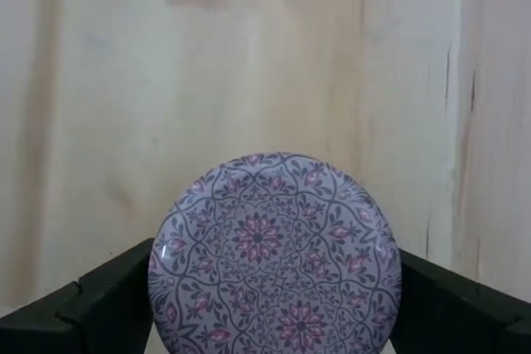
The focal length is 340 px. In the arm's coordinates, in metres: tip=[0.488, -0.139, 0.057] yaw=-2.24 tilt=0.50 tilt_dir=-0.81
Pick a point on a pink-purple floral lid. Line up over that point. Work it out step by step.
Pink-purple floral lid: at (276, 264)
Spot straight below the gripper: (265, 253)
Error right in the picture ~ -0.002 m
Error up in the picture ~ -0.002 m
Picture right, in the arm's axes = (cos(yaw), sin(yaw)) = (cos(-2.24), sin(-2.24)) = (-0.620, -0.784)
Picture up, in the arm's axes = (-sin(yaw), cos(yaw)) = (0.784, -0.620)
Move = error right * picture right + error up * picture up = -0.002 * (-0.620, -0.784) + (-0.002) * (0.784, -0.620) = (0.000, 0.003) m
Target = tip + move = (0.488, -0.139) + (0.000, 0.003) = (0.488, -0.136) m
Length of the move = sqrt(0.000**2 + 0.003**2) = 0.003 m
Lined up to begin with (within 0.02 m)? 0.003 < 0.02, so yes
